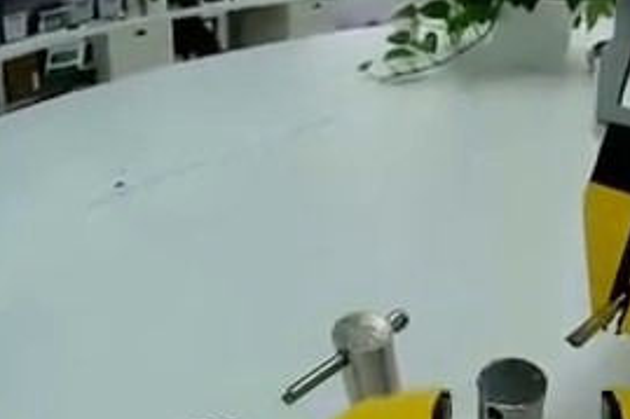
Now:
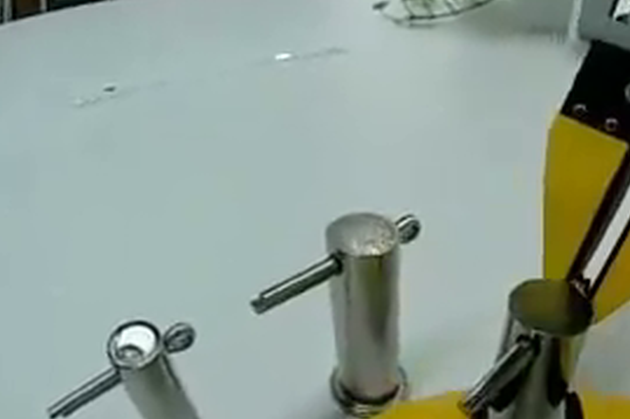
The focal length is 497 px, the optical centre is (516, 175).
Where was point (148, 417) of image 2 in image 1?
out of view
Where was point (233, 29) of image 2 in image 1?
[226, 107]
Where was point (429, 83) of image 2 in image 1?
[418, 145]
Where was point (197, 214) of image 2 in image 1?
[221, 304]
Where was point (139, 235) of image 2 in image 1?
[171, 329]
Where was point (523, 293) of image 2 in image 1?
[494, 369]
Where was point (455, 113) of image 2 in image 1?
[444, 175]
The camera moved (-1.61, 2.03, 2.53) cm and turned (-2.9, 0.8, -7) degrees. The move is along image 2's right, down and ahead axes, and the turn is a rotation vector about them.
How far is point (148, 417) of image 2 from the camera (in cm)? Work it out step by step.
Same point in image 1: out of view, so can't triangulate
Depth ≈ 7.5 cm
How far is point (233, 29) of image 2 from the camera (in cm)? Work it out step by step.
Same point in image 1: (226, 107)
Lens distortion: too large to triangulate
Depth ≈ 52.9 cm
